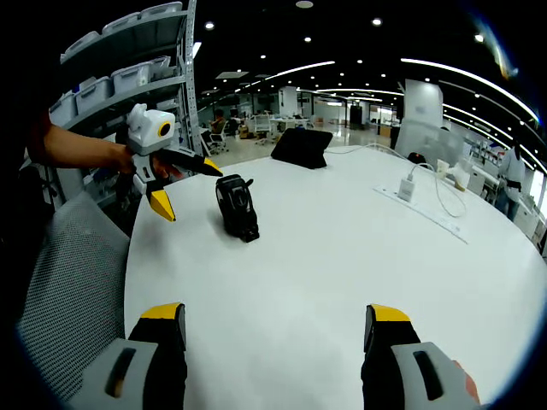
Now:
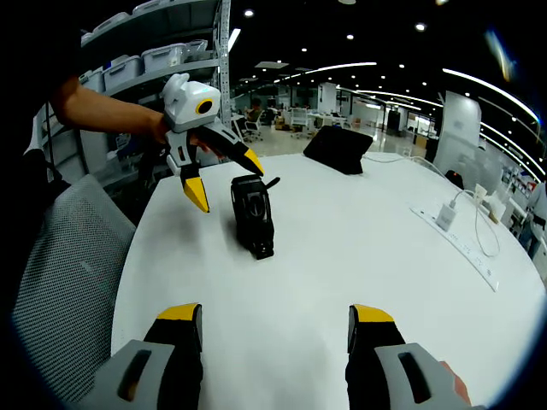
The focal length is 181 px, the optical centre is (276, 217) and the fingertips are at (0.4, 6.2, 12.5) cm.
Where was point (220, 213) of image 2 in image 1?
[206, 211]
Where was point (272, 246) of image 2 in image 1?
[257, 229]
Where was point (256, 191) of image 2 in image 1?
[239, 186]
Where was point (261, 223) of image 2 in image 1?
[245, 212]
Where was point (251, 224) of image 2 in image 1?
[238, 214]
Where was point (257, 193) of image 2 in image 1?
[240, 187]
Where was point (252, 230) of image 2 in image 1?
[240, 218]
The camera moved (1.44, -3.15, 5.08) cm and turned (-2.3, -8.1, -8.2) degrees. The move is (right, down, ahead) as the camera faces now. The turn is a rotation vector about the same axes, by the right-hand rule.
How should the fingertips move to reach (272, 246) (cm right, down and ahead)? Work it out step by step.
In image 1: (257, 229)
Lens distortion: small
Corrected for the turn = (257, 229) rotated by (2.3, 8.1, 8.2) degrees = (282, 221)
Shift in y = 221 - 246 = -25 px
Pixels from centre = 221 - 217 = 4 px
Depth = (focal length · move down - pixels from centre · move ahead) / shift = (181 · (-3.15) - 4 · 5.08) / (-25) = (-570.15 - 20.32) / (-25) = -590.47 / (-25) = 23.6 cm
Right of the camera = (x - centre x) · depth / focal length = (272 - 276) · 23.6 / 181 = -0.5 cm
Down from the camera = (y - centre y) · depth / focal length = (246 - 217) · 23.6 / 181 = 3.8 cm
From the fingertips = (right, down, depth) - fingertips = (-0.5, 3.8, 23.6) - (0.4, 6.2, 12.5) = (-0.9, -2.4, 11.1) cm
Between the fingers? no
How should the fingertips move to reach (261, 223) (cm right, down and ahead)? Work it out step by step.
In image 1: (245, 212)
Lens distortion: small
Corrected for the turn = (245, 212) rotated by (2.3, 8.1, 8.2) degrees = (272, 202)
Shift in y = 202 - 223 = -21 px
Pixels from centre = 202 - 217 = -15 px
Depth = (focal length · move down - pixels from centre · move ahead) / shift = (181 · (-3.15) - (-15) · 5.08) / (-21) = (-570.15 - (-76.2)) / (-21) = -493.95 / (-21) = 23.5 cm
Right of the camera = (x - centre x) · depth / focal length = (261 - 276) · 23.5 / 181 = -1.9 cm
Down from the camera = (y - centre y) · depth / focal length = (223 - 217) · 23.5 / 181 = 0.8 cm
From the fingertips = (right, down, depth) - fingertips = (-1.9, 0.8, 23.5) - (0.4, 6.2, 12.5) = (-2.3, -5.4, 11.0) cm
Between the fingers? no
